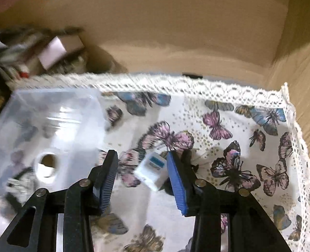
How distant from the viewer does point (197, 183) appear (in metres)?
0.08

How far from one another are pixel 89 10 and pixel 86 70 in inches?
5.04

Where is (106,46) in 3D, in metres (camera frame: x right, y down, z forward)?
(-0.101, -0.170, 0.276)

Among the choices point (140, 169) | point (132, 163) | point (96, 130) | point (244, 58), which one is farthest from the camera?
point (244, 58)

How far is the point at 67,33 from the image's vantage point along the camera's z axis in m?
0.21

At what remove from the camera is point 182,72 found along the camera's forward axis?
0.31 metres

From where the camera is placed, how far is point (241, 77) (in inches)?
11.68

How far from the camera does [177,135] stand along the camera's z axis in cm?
21.0

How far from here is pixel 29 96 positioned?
0.560ft

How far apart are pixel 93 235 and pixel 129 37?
0.33 meters

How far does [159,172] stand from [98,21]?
290 millimetres

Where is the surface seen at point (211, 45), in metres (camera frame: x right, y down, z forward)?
(0.117, -0.159, 0.253)

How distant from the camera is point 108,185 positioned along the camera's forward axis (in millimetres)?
83

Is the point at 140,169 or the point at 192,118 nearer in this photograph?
the point at 140,169

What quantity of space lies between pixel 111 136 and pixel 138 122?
0.04m

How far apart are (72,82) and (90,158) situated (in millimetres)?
145

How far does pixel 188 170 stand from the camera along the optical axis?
0.10 metres

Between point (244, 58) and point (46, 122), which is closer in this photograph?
point (46, 122)

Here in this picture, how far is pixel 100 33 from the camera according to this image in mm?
250

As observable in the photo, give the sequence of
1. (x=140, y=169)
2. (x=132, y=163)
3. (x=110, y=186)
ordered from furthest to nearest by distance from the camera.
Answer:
(x=132, y=163) > (x=140, y=169) > (x=110, y=186)

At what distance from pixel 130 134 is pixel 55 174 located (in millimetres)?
116

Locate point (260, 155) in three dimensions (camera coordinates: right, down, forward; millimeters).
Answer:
(166, 47, 187)
